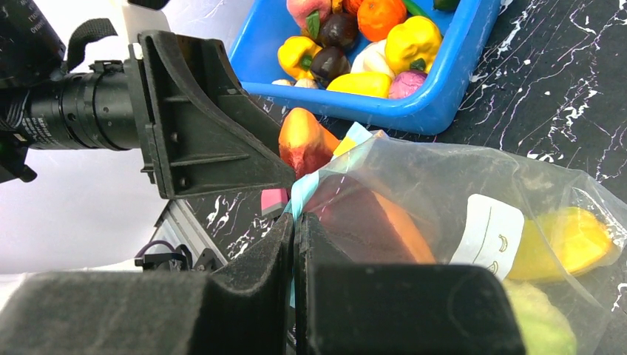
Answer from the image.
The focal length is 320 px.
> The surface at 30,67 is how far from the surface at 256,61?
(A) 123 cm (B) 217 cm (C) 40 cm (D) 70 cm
(C) 40 cm
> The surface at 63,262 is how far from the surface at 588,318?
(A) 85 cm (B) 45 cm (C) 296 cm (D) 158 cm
(A) 85 cm
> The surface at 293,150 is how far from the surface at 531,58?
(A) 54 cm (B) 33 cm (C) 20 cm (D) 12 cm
(B) 33 cm
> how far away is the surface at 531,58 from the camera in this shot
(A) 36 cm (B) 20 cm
(A) 36 cm
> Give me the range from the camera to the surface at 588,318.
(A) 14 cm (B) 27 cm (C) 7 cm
(B) 27 cm
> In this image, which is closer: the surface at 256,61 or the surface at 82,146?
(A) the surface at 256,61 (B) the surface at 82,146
(B) the surface at 82,146
